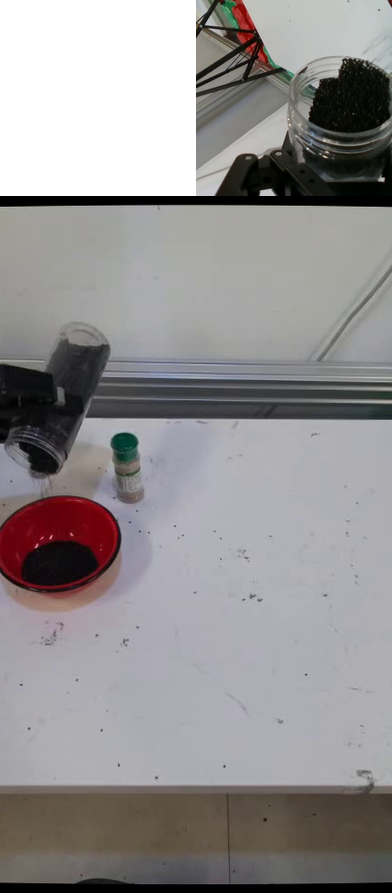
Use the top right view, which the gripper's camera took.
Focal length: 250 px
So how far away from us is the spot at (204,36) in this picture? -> 1.89 metres.
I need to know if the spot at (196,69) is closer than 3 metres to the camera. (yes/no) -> yes
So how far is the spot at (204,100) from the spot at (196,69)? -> About 0.52 metres, straight-line.
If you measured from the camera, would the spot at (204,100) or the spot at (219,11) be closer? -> That would be the spot at (204,100).
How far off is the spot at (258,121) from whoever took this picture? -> It's roughly 0.97 metres from the lens.
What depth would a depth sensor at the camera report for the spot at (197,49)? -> 1.76 metres, roughly.
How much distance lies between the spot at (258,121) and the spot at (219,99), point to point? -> Looks like 0.25 metres.
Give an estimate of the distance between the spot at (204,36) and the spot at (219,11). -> Close to 0.65 metres.
